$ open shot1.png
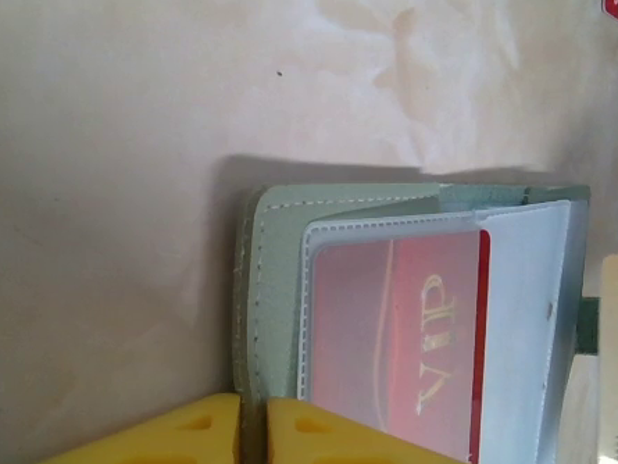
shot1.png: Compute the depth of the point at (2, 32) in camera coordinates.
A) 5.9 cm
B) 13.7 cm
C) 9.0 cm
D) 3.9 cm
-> A)
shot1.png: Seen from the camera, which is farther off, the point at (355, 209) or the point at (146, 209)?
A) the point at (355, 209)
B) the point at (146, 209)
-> A)
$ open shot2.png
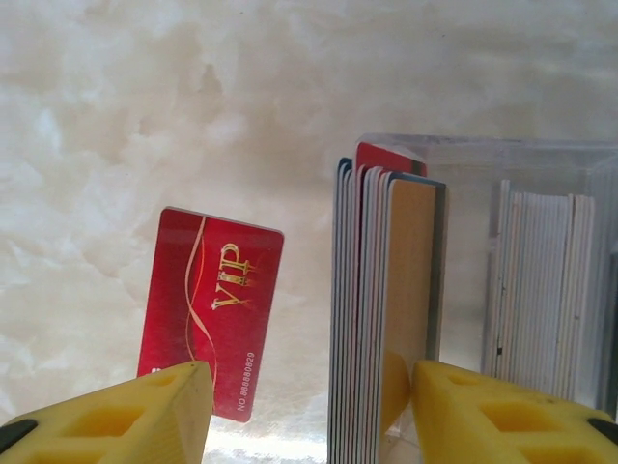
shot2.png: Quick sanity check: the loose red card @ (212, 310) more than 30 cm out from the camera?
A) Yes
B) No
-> B)
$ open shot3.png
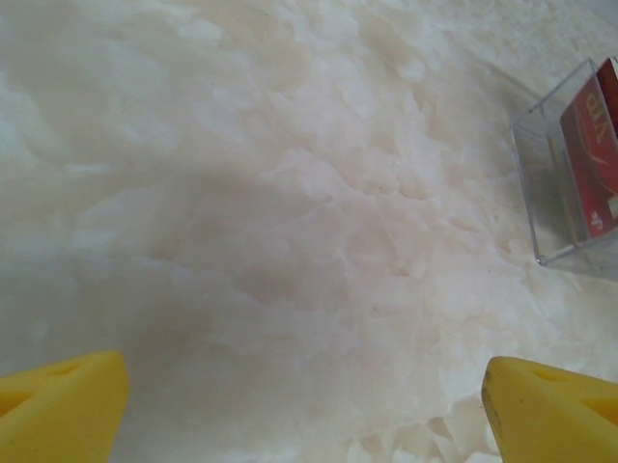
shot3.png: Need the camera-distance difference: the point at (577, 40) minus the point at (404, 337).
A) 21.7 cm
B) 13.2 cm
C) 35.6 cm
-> A)
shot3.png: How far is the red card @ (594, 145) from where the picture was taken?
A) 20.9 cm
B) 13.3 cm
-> A)
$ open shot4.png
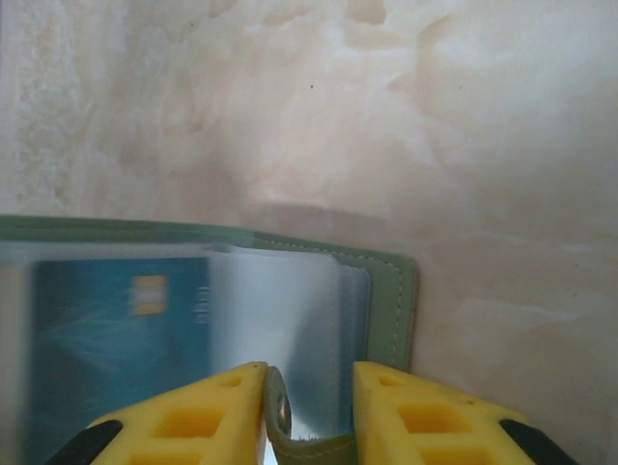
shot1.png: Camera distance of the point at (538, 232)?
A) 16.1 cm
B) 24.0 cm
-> A)
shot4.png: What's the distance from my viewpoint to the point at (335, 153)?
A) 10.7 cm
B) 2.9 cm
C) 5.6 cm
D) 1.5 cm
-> A)
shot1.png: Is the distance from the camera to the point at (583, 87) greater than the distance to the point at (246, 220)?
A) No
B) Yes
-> B)
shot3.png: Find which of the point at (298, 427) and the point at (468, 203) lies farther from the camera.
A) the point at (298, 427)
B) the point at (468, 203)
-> B)
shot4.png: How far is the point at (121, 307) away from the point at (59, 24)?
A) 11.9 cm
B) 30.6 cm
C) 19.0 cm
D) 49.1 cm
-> B)
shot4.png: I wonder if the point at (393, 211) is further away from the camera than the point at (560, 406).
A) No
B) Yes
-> B)
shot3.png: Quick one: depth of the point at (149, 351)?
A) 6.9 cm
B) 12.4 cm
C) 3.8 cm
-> B)
